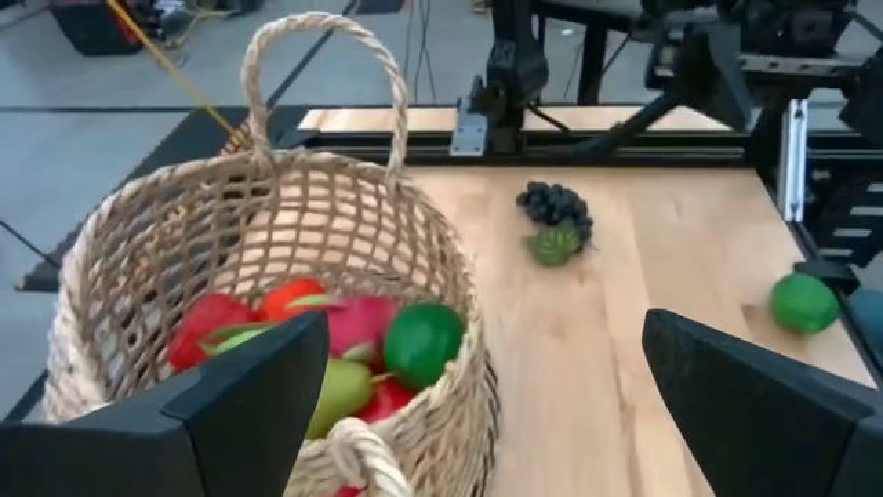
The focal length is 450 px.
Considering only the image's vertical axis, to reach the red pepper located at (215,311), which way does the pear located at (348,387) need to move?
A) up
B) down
A
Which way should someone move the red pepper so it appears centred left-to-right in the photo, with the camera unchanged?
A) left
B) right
B
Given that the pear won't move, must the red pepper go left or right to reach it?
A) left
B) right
B
